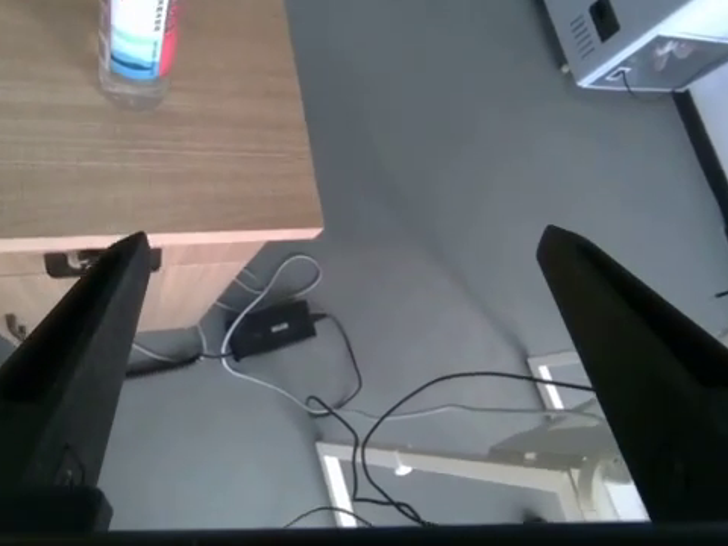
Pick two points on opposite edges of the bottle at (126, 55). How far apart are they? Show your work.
Actual size ≈ 5.5 cm
Opposite edges: (100, 55), (173, 55)
Apparent size = 173 - 100 = 73 px
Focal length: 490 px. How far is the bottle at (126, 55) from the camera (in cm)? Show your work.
Distance = focal length · actual size / apparent size = 490 · 5.5 / 73 = 36.9 cm
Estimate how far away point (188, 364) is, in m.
1.10
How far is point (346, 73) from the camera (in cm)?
154.6
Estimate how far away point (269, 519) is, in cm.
108.5
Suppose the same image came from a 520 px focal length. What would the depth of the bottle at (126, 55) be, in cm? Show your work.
Distance = focal length · actual size / apparent size = 520 · 5.5 / 73 = 39.2 cm
